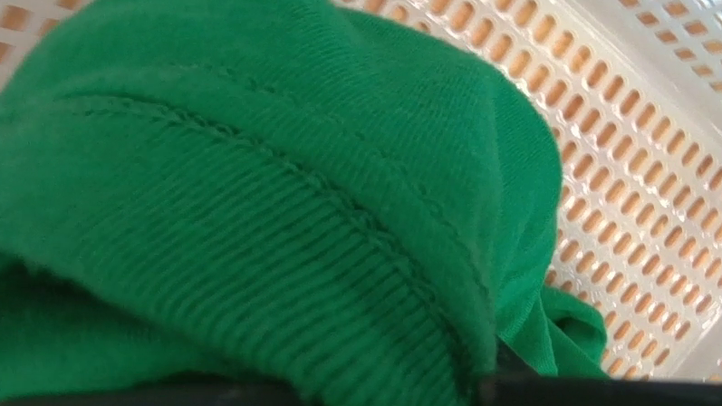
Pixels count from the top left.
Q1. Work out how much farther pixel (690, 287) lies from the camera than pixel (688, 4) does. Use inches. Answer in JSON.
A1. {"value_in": 2.6}

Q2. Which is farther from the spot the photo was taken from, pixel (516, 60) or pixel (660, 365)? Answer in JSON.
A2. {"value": "pixel (660, 365)"}

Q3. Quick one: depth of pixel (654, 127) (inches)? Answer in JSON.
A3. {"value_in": 9.1}

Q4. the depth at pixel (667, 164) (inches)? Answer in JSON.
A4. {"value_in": 9.3}

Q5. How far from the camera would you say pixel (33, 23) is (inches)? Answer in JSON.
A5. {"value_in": 6.5}

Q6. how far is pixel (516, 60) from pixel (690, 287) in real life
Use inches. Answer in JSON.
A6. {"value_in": 5.3}

